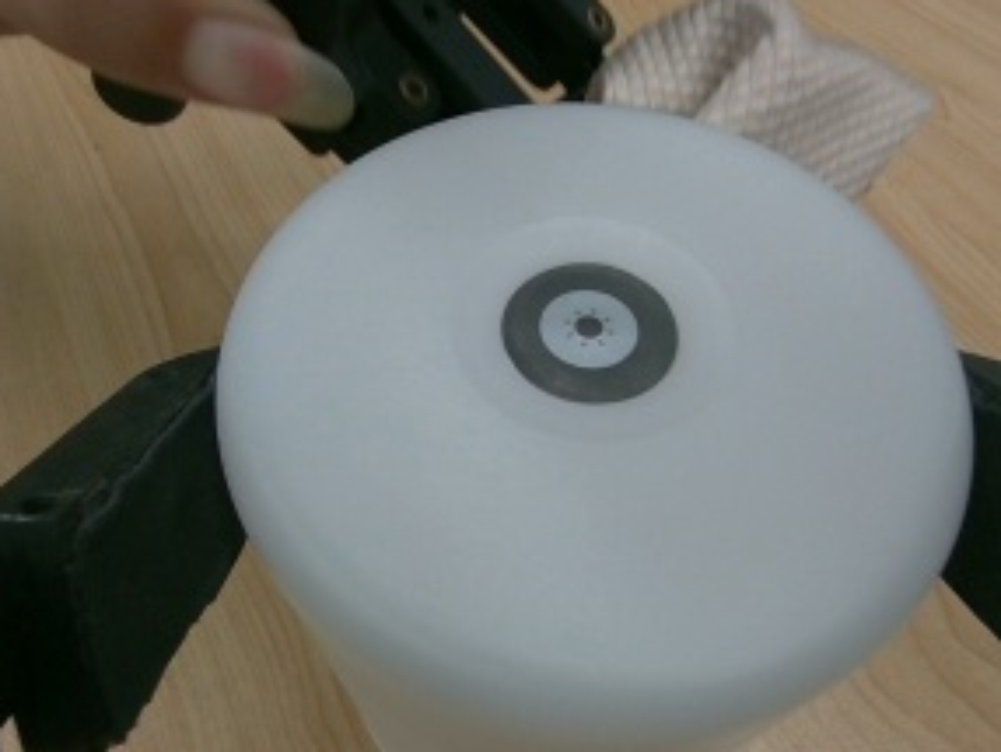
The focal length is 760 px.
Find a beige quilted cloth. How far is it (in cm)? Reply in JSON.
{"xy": [729, 64], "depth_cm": 12.9}
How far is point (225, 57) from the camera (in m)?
0.11
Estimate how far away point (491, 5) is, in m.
0.15
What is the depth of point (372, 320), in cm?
7.2
